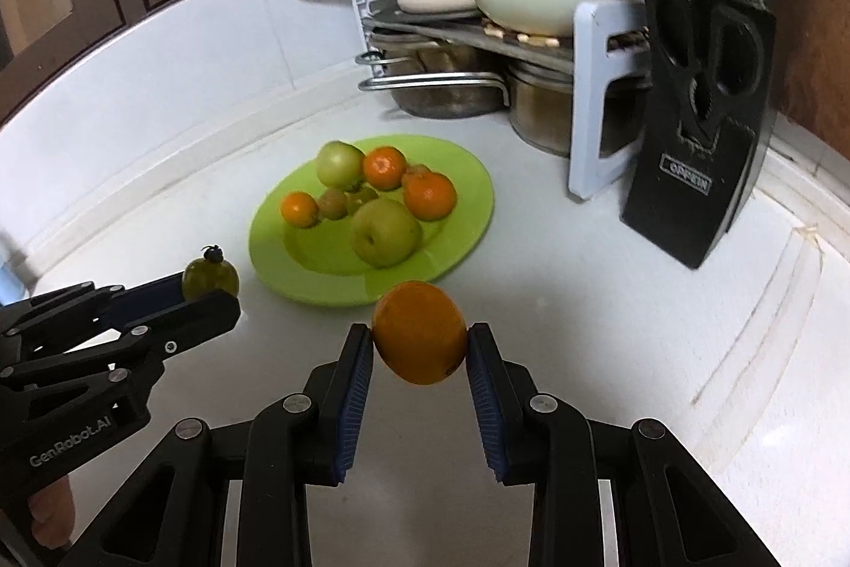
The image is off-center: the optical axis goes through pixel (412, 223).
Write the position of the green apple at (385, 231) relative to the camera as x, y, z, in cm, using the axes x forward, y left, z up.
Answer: (25.4, 2.3, 0.2)
